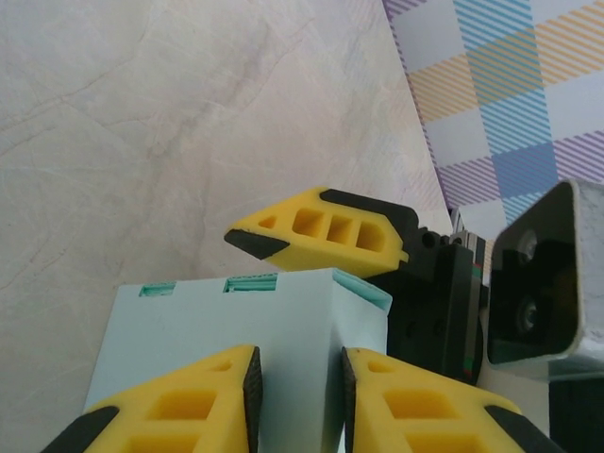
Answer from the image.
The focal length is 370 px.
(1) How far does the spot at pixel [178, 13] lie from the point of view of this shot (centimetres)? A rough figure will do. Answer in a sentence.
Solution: The spot at pixel [178, 13] appears at a camera distance of 20 cm.
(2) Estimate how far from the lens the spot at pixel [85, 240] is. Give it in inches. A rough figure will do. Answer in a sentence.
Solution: The depth of the spot at pixel [85, 240] is 6 in.
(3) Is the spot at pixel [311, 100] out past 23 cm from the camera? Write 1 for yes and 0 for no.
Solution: 1
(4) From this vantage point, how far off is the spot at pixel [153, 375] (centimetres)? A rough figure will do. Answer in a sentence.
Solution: The camera sees the spot at pixel [153, 375] at a depth of 12 cm.
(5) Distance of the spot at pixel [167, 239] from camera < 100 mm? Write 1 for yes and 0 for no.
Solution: 0
